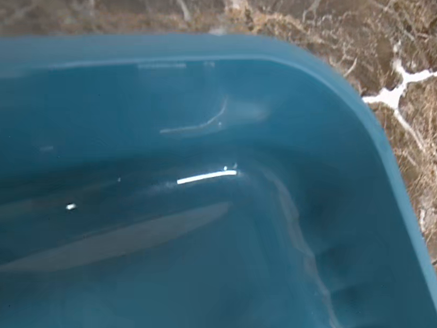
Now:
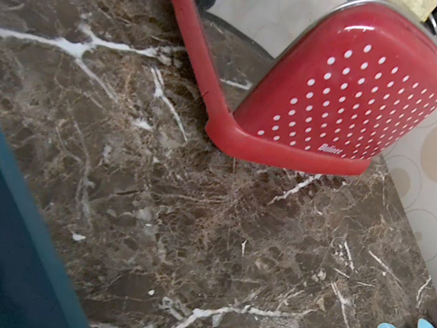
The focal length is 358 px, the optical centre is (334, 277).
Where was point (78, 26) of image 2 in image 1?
[392, 66]
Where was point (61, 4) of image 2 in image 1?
[379, 41]
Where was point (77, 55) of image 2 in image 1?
[395, 106]
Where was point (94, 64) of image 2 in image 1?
[406, 111]
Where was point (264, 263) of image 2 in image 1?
out of view
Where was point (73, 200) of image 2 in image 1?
hidden
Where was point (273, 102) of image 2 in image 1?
out of view
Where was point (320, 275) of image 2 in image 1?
out of view
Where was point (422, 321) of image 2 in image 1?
out of view
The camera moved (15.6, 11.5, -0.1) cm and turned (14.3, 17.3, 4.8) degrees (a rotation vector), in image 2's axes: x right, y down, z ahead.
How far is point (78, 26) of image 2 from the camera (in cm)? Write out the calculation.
Match in image 1: (392, 66)
Lens distortion: small, but non-square pixels can throw off triangulation
Estimated depth ~ 28.9 cm
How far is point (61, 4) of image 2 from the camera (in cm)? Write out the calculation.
Match in image 1: (379, 41)
Lens distortion: small, but non-square pixels can throw off triangulation
Estimated depth ~ 28.4 cm
